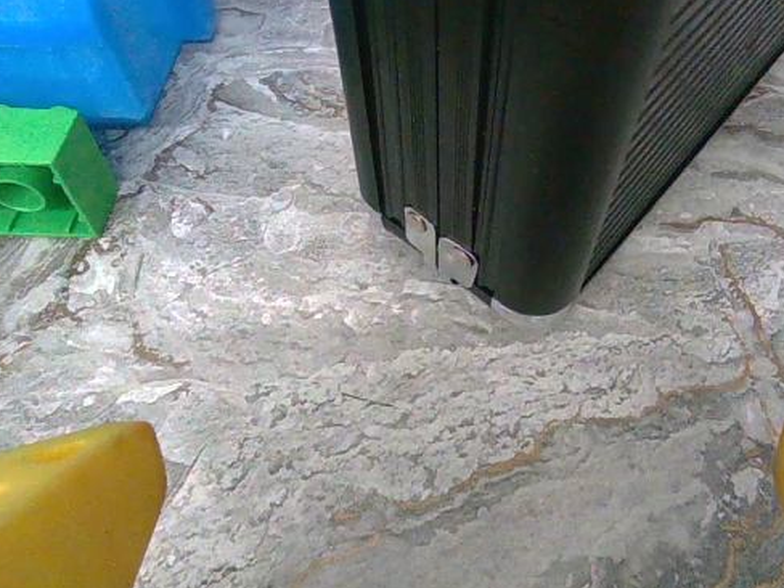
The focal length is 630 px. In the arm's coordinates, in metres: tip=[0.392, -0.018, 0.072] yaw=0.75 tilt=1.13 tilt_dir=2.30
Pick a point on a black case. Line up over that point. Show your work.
Black case: pixel (593, 20)
Spot straight below the gripper: (464, 535)
Gap right in the image ~ 0.016 m
Gap up in the image ~ 0.040 m
Image right, in the arm's axes = (cos(yaw), sin(yaw)) = (cos(0.75), sin(0.75)) = (0.732, 0.682)
Image up, in the arm's axes = (-sin(yaw), cos(yaw)) = (-0.682, 0.732)
Move = gap right * image right + gap up * image up = 0.016 * (0.732, 0.682) + 0.040 * (-0.682, 0.732) = (-0.016, 0.040) m
Goal = tip + move = (0.392, -0.018) + (-0.016, 0.040) = (0.376, 0.022) m
Distance to move = sqrt((-0.016)**2 + 0.040**2) = 0.043 m
Lined up before the move (within 0.02 m)? 0.043 >= 0.02, so no
